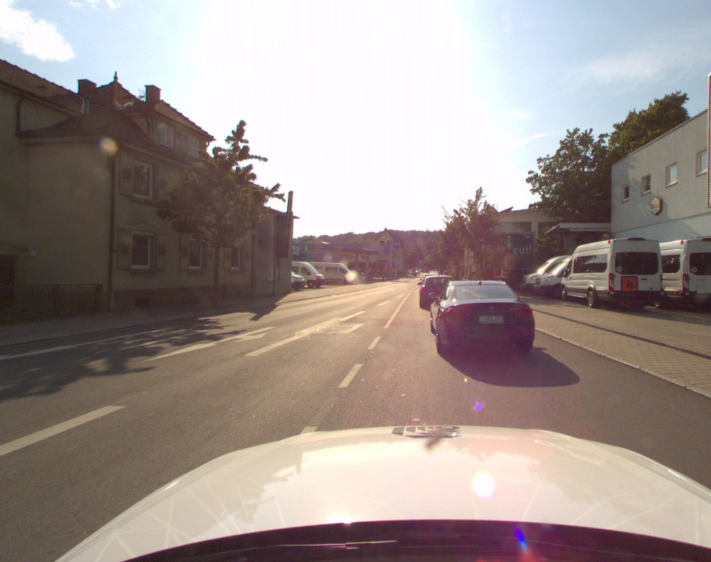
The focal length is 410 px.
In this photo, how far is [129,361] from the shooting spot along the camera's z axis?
848 cm

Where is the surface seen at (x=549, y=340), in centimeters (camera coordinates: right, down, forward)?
(431, 131, 862)

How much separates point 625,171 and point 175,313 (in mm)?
25256

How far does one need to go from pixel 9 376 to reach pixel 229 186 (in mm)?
11842

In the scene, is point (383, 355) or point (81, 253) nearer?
point (383, 355)

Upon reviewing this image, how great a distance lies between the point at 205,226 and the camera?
19692 millimetres

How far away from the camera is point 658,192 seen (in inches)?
755

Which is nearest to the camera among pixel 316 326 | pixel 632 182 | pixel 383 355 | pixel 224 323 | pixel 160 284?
pixel 383 355

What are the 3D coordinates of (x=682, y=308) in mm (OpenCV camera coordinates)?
(12792, 1090, 14347)

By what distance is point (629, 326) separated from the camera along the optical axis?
395 inches

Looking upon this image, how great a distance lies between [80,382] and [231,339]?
3981 mm

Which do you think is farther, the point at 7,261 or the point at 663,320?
the point at 7,261

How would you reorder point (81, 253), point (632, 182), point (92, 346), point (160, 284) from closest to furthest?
point (92, 346) → point (81, 253) → point (160, 284) → point (632, 182)

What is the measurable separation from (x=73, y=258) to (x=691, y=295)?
23.0 meters

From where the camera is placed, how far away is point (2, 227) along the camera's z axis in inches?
682

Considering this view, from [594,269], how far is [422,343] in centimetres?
1052

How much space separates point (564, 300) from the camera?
19010 millimetres

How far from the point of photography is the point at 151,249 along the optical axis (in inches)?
757

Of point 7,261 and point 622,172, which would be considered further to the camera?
point 622,172

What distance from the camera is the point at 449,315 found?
6.97m

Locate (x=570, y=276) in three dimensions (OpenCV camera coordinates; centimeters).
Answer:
(1029, -22, 1833)

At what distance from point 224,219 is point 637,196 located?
22.2 m

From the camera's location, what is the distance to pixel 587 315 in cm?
1280
